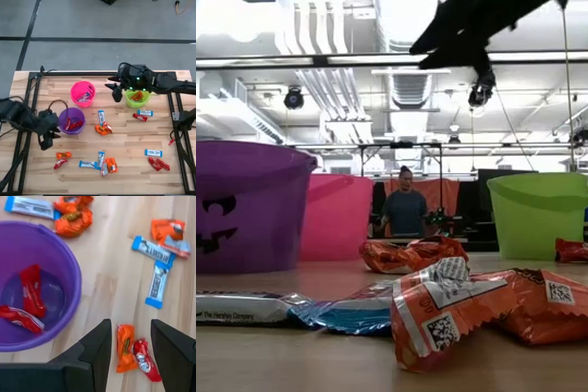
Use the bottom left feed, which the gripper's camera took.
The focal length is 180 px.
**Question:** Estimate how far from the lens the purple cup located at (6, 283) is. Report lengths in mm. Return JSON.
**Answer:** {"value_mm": 310}

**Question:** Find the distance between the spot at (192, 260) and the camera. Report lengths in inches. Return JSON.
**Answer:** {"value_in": 14.9}

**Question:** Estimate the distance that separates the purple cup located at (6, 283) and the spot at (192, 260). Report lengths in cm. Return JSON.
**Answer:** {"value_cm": 37.7}

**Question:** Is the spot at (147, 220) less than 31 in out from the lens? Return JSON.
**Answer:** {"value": true}

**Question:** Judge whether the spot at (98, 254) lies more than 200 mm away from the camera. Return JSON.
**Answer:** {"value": true}

